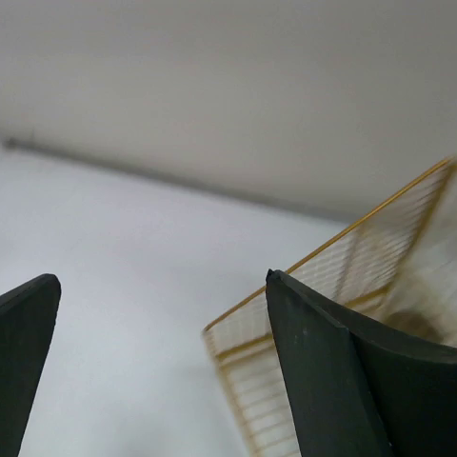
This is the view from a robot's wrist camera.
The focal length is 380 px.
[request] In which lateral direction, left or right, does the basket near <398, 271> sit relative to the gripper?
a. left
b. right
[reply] b
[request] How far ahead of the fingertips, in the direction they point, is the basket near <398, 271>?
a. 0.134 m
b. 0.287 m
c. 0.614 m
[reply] a
